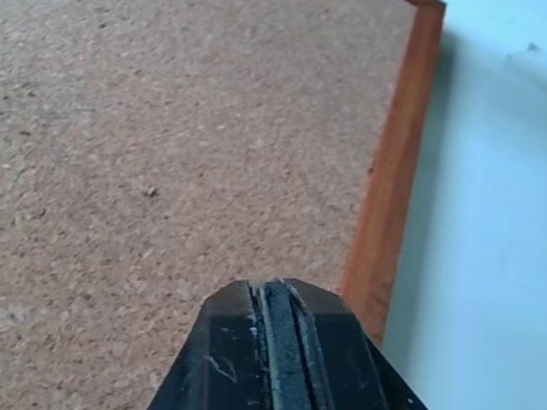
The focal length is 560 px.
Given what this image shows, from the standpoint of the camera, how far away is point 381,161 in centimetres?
24.2

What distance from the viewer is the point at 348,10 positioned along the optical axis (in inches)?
12.48

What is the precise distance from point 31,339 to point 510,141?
0.841 ft

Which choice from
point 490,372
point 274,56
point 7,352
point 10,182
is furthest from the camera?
point 274,56

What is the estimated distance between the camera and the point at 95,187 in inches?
7.15

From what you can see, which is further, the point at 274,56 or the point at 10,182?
the point at 274,56

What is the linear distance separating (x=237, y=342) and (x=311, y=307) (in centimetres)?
1.2

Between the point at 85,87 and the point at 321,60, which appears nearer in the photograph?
the point at 85,87

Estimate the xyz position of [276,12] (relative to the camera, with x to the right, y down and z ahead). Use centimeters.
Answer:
(0.1, -9.8, 29.4)

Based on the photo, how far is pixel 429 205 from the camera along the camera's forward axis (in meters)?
0.241

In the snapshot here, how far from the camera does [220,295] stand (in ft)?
0.272

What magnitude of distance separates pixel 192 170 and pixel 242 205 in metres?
0.022

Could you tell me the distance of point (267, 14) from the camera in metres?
0.290

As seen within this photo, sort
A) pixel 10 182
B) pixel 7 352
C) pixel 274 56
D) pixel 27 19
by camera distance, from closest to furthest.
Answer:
pixel 7 352 → pixel 10 182 → pixel 27 19 → pixel 274 56

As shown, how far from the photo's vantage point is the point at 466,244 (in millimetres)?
235

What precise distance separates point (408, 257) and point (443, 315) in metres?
0.025

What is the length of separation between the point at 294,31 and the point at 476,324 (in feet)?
0.539

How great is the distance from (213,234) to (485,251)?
11.9 cm

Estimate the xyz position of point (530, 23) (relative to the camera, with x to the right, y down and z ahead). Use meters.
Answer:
(0.175, -0.124, 0.415)

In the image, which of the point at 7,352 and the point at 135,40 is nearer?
the point at 7,352

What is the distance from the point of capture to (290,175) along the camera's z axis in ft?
0.712

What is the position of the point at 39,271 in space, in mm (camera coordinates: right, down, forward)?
(-67, 19, 153)

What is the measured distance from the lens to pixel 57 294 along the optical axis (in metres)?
0.151
